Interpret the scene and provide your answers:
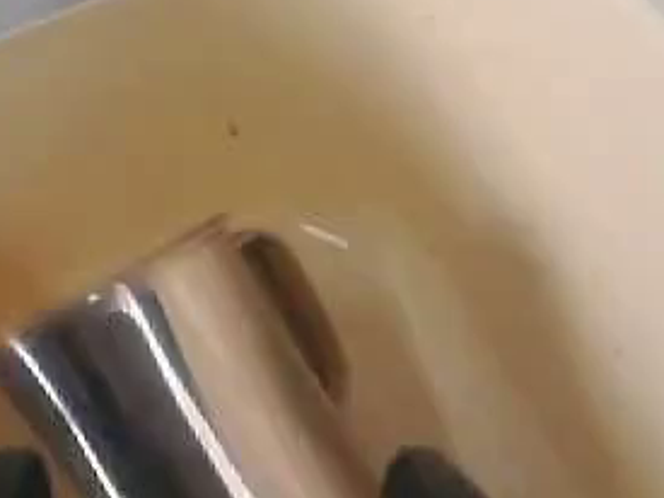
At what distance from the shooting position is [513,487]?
285mm

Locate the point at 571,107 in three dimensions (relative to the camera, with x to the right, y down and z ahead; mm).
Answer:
(39, -23, 202)

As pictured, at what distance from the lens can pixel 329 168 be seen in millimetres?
316

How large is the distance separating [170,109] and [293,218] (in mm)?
50

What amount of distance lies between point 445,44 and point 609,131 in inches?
2.09

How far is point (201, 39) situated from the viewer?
0.293m

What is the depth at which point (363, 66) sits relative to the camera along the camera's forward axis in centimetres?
27.1

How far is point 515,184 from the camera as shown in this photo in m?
0.230

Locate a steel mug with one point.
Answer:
(155, 414)

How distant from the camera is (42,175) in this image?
0.313m

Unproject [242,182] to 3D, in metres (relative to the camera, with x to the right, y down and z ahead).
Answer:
(-0.025, -0.019, 0.333)

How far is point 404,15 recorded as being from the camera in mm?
246

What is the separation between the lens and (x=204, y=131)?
319 mm
